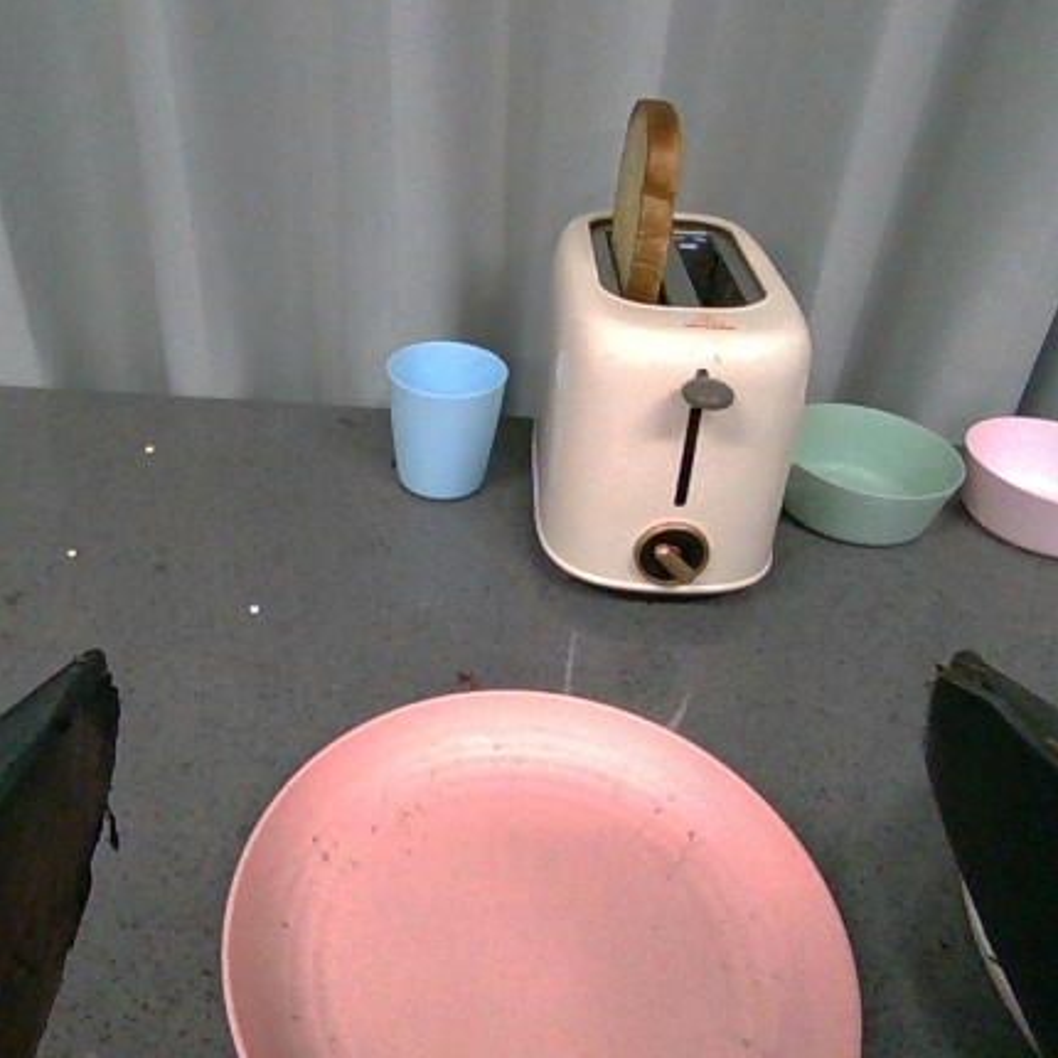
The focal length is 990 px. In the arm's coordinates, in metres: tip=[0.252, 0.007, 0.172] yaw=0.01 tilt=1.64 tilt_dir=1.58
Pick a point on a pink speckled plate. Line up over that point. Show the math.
Pink speckled plate: pixel (542, 886)
Spot straight below the gripper: below the picture
Gap right in the picture ≈ 0.046 m
Gap up in the picture ≈ 0.207 m
Picture right, in the arm's axes = (cos(yaw), sin(yaw)) = (cos(0.01), sin(0.01)) = (1.000, 0.010)
Picture up, in the arm's axes = (-sin(yaw), cos(yaw)) = (-0.010, 1.000)
Move = gap right × picture right + gap up × picture up = 0.046 × (1.000, 0.010) + 0.207 × (-0.010, 1.000) = (0.044, 0.207) m
New position = tip + move = (0.252, 0.007) + (0.044, 0.207) = (0.296, 0.214) m
Distance to move = √(0.044² + 0.207²) = 0.212 m
Lined up to begin with (within 0.02 m)? 0.212 ≥ 0.02, so no
